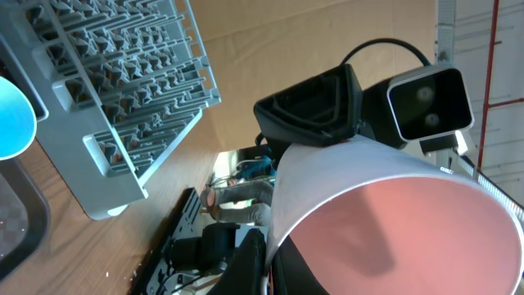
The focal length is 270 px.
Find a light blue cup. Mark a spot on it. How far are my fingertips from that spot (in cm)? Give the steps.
Where the fingertips would meet: at (261, 242), depth ~ 9.5 cm
Light blue cup: at (17, 114), depth ~ 24.7 cm
Forward = object depth - fingertip depth = 24.7 - 9.5 = 15.2 cm
Right of the fingertips ~ -23.0 cm
Down from the fingertips ~ -6.5 cm
Distance = sqrt(forward**2 + right**2 + down**2) = sqrt(15.2**2 + (-23.0)**2 + (-6.5)**2) = 28.3 cm
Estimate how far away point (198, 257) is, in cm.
49.5
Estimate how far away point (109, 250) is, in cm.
41.7
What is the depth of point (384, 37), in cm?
83.0
